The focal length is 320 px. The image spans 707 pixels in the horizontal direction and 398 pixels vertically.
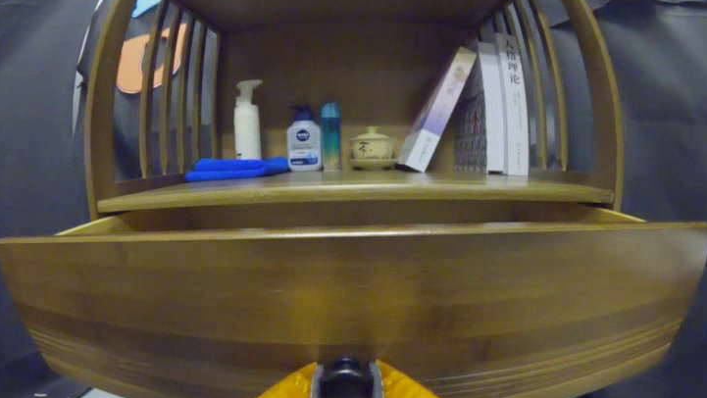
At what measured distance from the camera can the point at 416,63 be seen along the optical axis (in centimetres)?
57.0

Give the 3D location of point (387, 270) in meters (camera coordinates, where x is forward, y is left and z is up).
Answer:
(0.128, -0.014, -0.034)

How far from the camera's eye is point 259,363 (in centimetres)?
13.3

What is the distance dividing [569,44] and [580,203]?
77.8cm

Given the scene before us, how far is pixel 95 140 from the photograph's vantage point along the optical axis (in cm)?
25.6

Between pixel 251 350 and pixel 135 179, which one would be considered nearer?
pixel 251 350

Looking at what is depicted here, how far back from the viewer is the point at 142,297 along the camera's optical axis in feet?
0.423

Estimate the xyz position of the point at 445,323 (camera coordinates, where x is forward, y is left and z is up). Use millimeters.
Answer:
(131, -43, -65)

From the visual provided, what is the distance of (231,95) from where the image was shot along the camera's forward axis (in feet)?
1.922

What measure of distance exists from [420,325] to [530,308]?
5.9 cm

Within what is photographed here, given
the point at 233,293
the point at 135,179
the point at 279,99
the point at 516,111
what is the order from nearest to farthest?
1. the point at 233,293
2. the point at 135,179
3. the point at 516,111
4. the point at 279,99

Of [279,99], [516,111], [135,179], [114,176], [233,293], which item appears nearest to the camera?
[233,293]

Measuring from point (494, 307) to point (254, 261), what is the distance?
113 mm

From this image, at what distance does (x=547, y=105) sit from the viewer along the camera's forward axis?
14.71 inches

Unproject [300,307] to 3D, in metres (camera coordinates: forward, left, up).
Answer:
(0.130, 0.023, -0.054)

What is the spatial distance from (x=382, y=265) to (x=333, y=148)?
46.5cm

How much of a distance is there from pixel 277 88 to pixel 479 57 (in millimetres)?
381

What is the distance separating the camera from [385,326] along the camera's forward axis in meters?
0.131

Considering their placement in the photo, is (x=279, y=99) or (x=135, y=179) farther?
(x=279, y=99)

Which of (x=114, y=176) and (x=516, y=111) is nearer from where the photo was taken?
(x=114, y=176)

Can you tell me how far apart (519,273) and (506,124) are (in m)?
0.364

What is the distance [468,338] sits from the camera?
0.432 ft

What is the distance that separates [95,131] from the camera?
0.835ft
